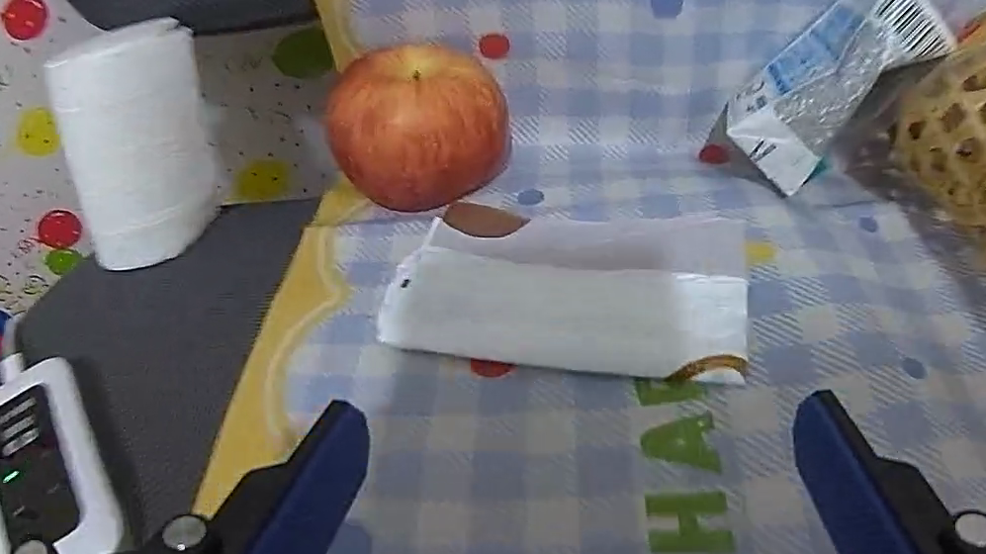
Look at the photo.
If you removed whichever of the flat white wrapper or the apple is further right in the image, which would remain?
the apple
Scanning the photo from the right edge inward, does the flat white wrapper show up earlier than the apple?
yes
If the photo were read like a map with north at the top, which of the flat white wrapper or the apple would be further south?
the flat white wrapper
